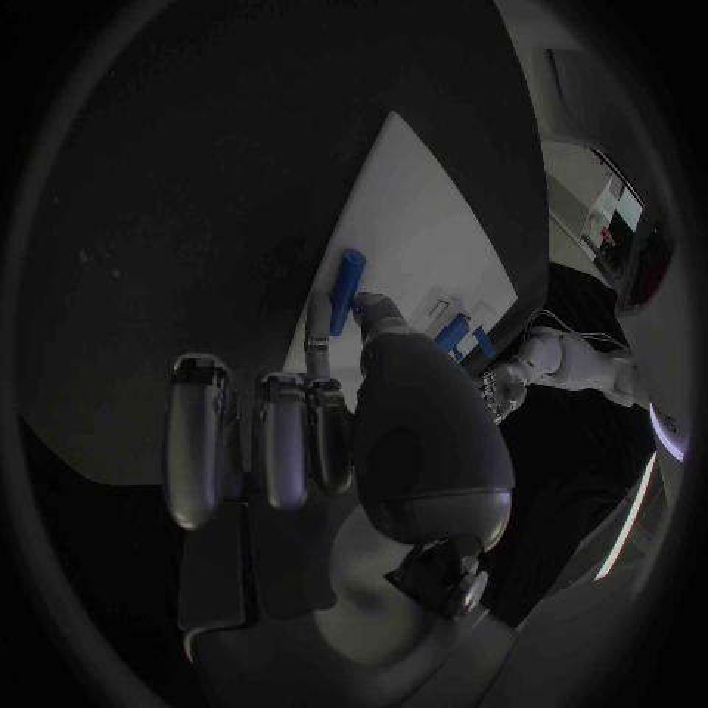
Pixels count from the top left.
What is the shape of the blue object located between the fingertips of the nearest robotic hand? A long cylinder
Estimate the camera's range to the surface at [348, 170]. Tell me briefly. Roughly 3.5 inches.
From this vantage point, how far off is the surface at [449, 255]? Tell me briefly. Somewhere near 6.1 inches.
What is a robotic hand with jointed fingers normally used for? Grasping and manipulating objects
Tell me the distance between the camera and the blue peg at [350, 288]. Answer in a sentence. Its depth is about 4.7 inches.
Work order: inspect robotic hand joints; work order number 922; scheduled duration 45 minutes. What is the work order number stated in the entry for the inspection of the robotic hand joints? 922
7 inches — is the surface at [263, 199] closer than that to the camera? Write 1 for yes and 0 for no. 1
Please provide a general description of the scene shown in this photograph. A dimly lit, wide-angle view shows a dark robotic hand in the foreground reaching towards a blue object over a white board on a dark table. Several smaller blue pieces lie further along the board, and a second, lighter robotic hand is visible on the right. The edges of the image are darkened by the round field of view.
